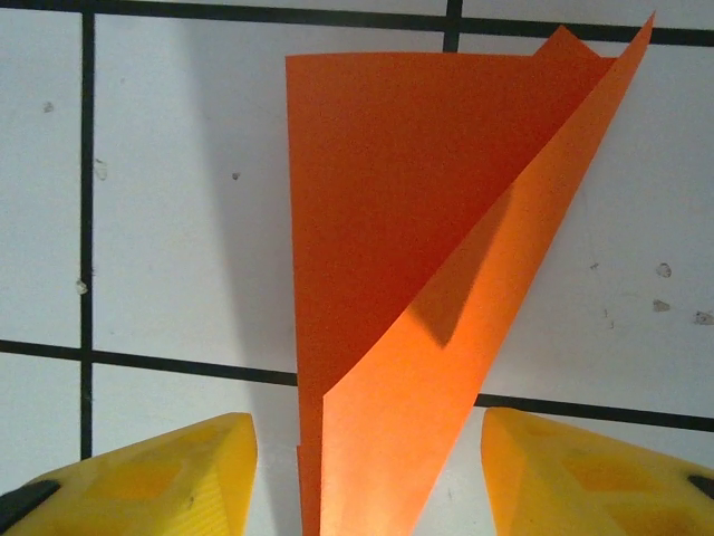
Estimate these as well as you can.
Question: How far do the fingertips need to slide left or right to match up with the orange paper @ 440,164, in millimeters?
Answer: 20 right

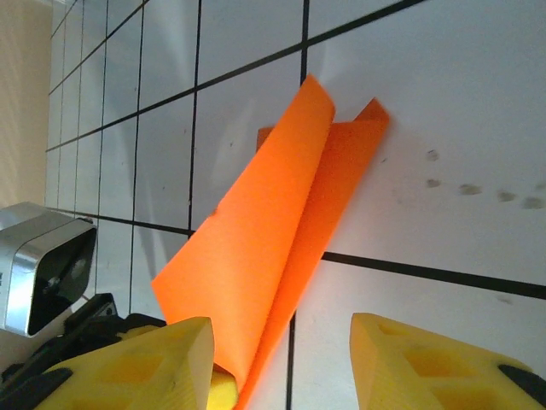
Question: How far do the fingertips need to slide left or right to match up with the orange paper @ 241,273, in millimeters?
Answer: 14 left

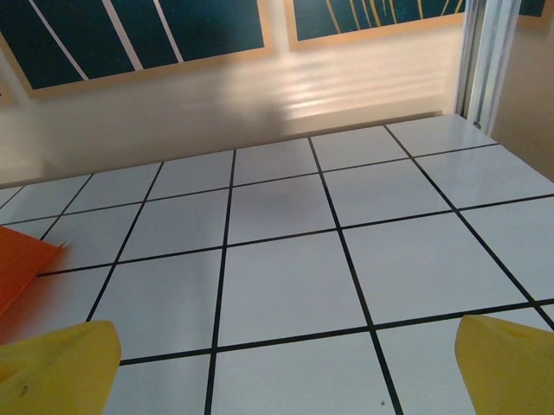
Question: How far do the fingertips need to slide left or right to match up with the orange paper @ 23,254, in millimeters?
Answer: 229 left

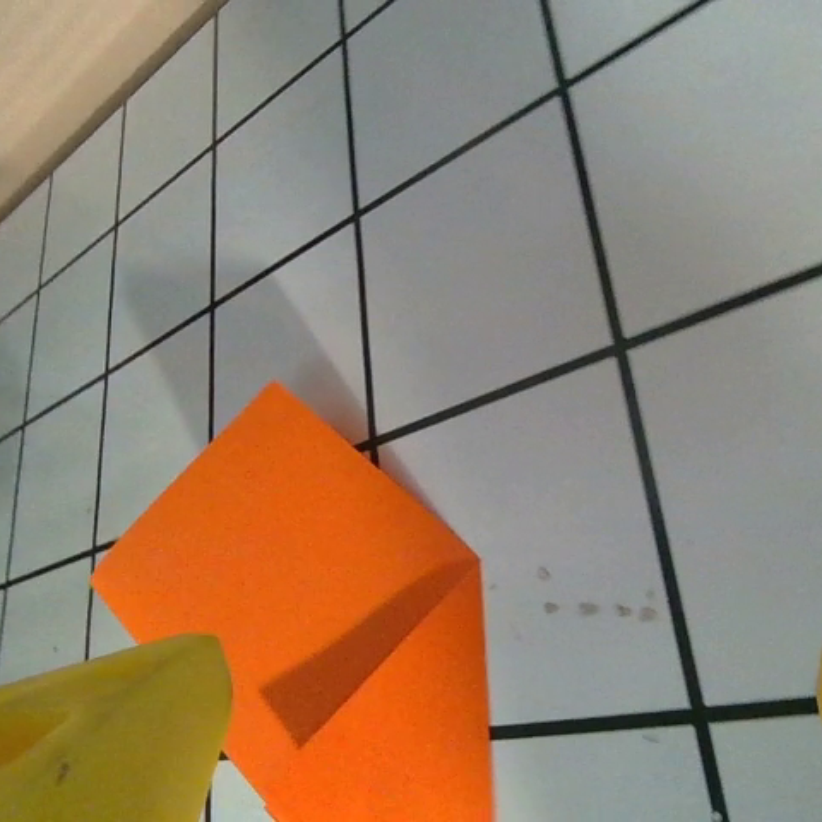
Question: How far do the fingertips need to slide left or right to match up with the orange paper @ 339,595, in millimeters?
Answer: 55 left

